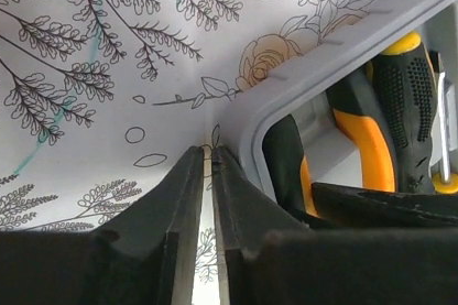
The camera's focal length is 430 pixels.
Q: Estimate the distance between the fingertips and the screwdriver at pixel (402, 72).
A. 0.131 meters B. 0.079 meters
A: B. 0.079 meters
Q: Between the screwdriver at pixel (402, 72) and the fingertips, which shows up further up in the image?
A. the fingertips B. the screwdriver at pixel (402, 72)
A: B. the screwdriver at pixel (402, 72)
